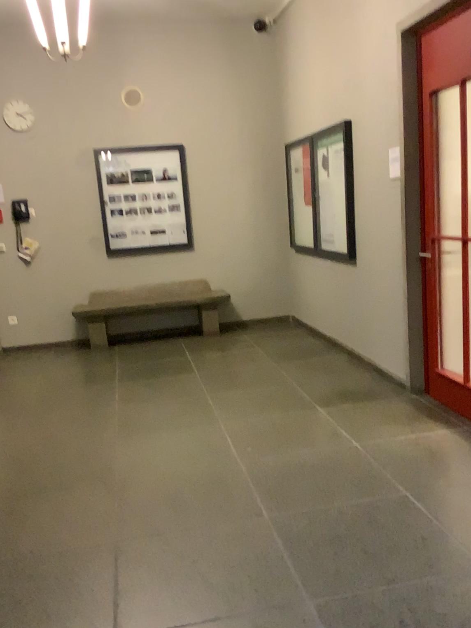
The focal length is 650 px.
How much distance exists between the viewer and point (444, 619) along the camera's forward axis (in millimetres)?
2131

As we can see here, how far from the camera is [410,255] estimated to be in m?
4.38

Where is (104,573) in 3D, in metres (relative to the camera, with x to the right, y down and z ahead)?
(-0.52, 1.03, 2.58)

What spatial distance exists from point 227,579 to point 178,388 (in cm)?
258

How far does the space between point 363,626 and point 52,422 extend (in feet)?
9.37

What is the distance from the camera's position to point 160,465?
3.59 meters

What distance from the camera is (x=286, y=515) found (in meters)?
2.92

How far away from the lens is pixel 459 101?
385cm

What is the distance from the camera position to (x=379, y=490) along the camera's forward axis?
3067 millimetres

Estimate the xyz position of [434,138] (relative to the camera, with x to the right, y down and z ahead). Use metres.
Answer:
(1.30, -1.14, 4.27)

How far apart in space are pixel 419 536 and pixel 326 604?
1.91 ft

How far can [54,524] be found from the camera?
3.01 meters

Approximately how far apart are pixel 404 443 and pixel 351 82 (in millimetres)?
2863

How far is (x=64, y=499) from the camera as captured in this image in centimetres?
326

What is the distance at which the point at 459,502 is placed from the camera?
2.88 meters

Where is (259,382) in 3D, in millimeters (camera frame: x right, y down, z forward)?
(178, 521, 4973)
